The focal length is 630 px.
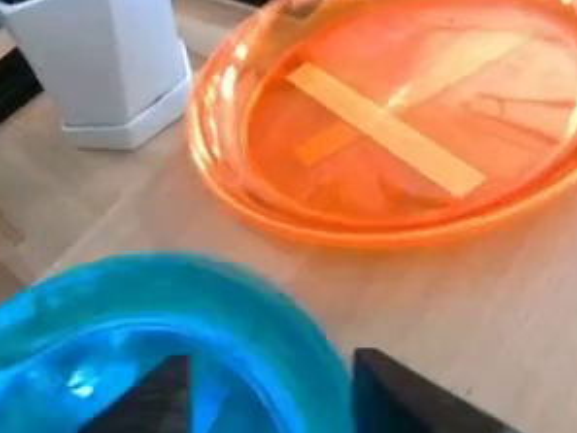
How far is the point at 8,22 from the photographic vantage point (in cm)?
43.3

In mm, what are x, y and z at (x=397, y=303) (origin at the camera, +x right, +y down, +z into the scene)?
(31, 26, 189)

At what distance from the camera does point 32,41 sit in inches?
17.45

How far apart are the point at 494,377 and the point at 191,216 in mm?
115

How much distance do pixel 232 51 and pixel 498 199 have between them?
0.131m

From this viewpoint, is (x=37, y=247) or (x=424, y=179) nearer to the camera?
(x=424, y=179)

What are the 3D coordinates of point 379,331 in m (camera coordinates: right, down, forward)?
(0.026, 0.033, 0.185)

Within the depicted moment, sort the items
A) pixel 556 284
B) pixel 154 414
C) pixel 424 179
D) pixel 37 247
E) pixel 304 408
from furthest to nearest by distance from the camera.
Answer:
pixel 37 247 > pixel 424 179 > pixel 556 284 > pixel 304 408 > pixel 154 414

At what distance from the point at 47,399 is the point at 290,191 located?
0.107 meters

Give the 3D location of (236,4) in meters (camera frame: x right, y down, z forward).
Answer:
(-0.054, -0.209, 0.643)

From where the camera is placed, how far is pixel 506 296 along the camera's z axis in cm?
18.4

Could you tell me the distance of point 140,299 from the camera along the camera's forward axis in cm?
19.5

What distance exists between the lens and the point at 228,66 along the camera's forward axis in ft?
0.874

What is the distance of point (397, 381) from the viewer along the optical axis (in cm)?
9.1

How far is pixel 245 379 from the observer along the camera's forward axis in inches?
6.73

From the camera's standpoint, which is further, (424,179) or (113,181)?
(113,181)

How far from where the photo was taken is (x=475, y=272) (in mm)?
191

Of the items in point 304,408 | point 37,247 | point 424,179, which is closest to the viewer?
point 304,408

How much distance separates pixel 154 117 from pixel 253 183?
1.024ft

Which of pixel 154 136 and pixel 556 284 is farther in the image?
pixel 154 136

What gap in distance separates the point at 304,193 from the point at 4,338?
111mm

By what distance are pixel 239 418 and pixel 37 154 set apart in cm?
46.3

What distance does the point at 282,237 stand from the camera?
0.215m
